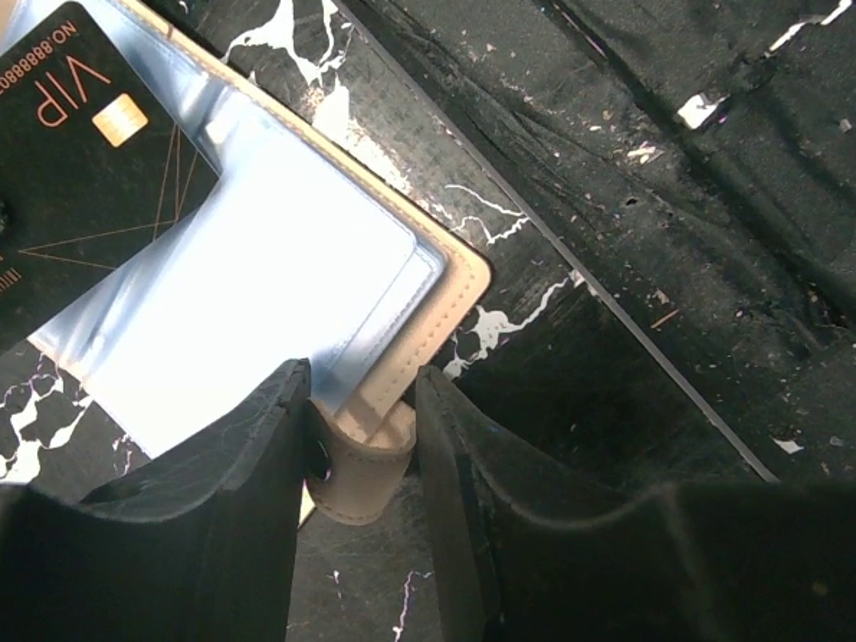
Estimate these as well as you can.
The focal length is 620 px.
Question: Is the shortest distance from the black VIP credit card to the gripper's pointing ray at most 4 centimetres? Write 1 for yes and 0 for no.
Answer: 0

Question: Across the image, toward the black VIP credit card, which way does the card holder at (366, 425) need to go? Left or right?
Answer: left

Question: In the displayed image, does the black VIP credit card lie down or up relative to the card holder at (366, 425)?
Answer: up

Question: would the gripper's fingertips end up beyond the black VIP credit card after going 9 centimetres forward? Write 1 for yes and 0 for no.
Answer: 1

